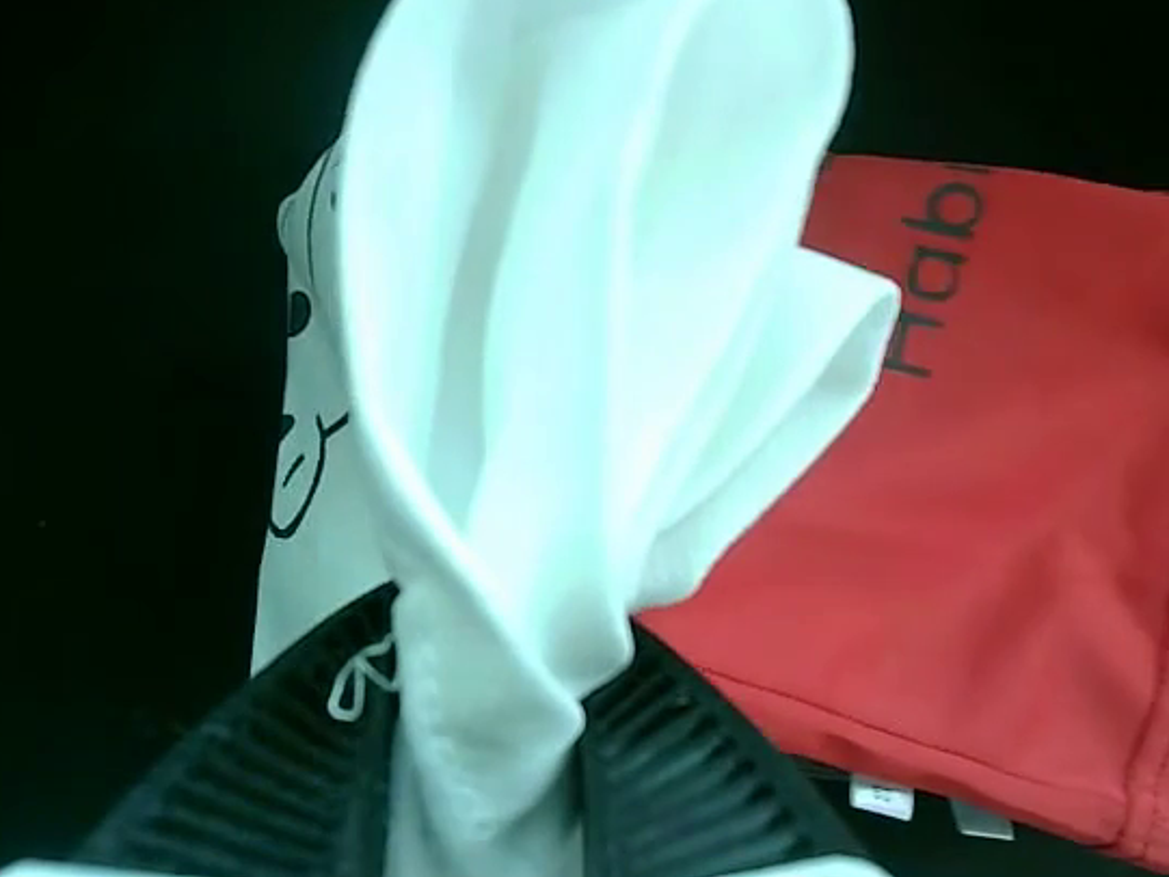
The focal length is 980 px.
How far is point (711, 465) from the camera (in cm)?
12.8
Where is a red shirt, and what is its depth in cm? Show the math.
Position in the image: (1005, 502)
Edges: (901, 784), (1097, 184)
Apparent size = sqrt((1097 - 901)**2 + (784 - 184)**2) = 631 px
Actual size ~ 15.1 cm
Depth = focal length * actual size / apparent size = 980 * 15.1 / 631 = 23.5 cm
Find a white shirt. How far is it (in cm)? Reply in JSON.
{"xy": [575, 351], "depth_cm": 11.8}
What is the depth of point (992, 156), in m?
0.291
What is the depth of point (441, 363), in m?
0.124
